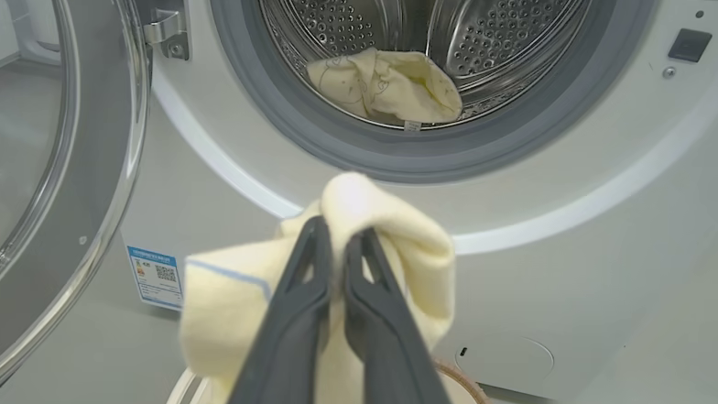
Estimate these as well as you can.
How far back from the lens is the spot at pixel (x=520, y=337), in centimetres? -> 51.5 cm or so.
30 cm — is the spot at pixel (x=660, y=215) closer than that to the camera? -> No
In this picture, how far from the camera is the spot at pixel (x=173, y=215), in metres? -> Its depth is about 0.492 m.
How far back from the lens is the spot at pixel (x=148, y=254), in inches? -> 21.4 in or so.
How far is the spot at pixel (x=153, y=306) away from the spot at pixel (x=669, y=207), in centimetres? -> Close to 63.3 cm.
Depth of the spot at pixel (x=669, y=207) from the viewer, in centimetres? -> The spot at pixel (x=669, y=207) sits about 37.6 cm away.
